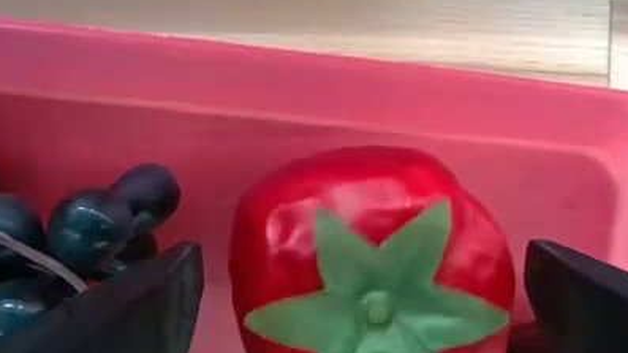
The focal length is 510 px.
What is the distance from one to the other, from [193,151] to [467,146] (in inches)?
3.27

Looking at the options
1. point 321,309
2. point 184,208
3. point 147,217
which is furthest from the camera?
point 184,208

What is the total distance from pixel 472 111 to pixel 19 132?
0.433ft

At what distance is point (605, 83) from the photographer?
6.29 inches

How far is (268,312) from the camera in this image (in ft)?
0.326

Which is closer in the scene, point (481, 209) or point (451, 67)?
point (481, 209)

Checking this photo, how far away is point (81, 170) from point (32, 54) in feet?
0.113

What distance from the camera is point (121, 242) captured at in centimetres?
11.7

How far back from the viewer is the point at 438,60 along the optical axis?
0.156 meters

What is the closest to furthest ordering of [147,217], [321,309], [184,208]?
[321,309]
[147,217]
[184,208]

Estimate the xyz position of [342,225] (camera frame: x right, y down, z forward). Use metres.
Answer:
(0.005, 0.009, 0.098)

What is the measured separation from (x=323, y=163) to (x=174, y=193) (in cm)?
4.6

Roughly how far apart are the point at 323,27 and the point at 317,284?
0.084 meters

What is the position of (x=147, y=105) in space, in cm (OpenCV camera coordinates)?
(-4.8, -2.0, 14.7)

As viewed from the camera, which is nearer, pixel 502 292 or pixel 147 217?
pixel 502 292

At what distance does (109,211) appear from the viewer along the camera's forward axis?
4.46 inches

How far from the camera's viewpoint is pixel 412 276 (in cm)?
9.8

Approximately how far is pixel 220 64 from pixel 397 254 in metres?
0.076

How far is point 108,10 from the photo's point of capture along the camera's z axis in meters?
0.148

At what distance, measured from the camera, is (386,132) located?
0.508 feet

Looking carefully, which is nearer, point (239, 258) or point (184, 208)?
point (239, 258)

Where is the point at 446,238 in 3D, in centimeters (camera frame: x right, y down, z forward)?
(2.6, 1.2, 9.8)

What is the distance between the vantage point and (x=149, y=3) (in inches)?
5.85
